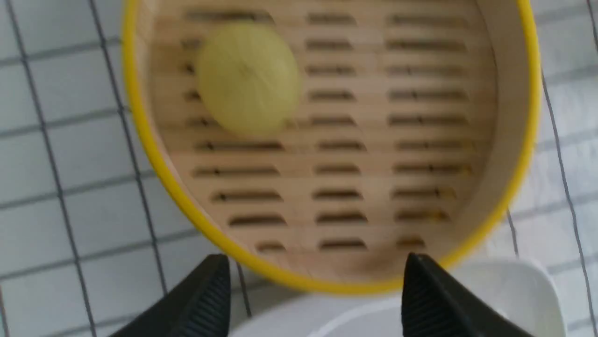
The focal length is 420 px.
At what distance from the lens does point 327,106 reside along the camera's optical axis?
248 millimetres

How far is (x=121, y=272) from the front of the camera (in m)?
0.269

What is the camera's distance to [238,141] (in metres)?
0.238

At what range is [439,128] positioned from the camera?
0.254 meters

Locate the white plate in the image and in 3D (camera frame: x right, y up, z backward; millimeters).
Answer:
[514,285], at (141, -74, -281)

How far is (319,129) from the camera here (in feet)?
0.810

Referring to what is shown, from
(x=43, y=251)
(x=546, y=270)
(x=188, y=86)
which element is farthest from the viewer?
(x=546, y=270)

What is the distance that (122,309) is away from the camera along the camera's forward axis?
269 millimetres

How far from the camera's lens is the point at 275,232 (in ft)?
0.766

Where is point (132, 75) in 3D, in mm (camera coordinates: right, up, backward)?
(-80, 47, -202)

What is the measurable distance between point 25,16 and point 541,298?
378 millimetres

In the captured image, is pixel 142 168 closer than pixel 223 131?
No

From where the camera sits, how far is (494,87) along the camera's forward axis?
25.5 cm

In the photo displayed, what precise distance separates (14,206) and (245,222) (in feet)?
0.493

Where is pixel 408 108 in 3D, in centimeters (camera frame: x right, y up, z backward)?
(6.4, 3.9, -25.3)

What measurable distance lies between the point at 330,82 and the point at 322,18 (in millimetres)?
39

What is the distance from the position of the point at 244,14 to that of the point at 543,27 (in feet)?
0.705

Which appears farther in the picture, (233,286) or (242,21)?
(233,286)
